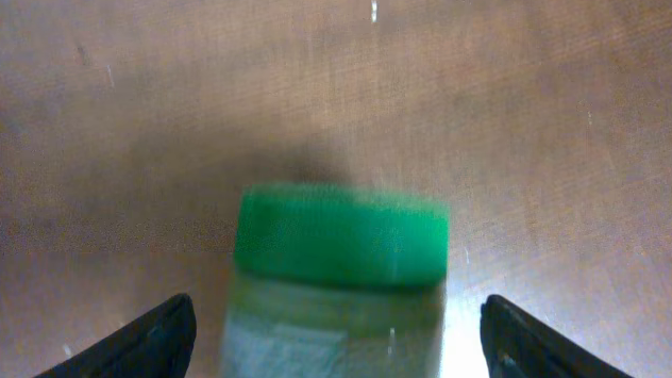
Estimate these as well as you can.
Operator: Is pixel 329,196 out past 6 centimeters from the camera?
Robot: yes
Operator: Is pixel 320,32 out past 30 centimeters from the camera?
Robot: no
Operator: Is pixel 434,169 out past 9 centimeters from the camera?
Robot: yes
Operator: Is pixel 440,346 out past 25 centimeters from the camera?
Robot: no
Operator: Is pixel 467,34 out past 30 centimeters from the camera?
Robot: no
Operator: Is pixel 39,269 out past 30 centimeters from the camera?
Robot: no
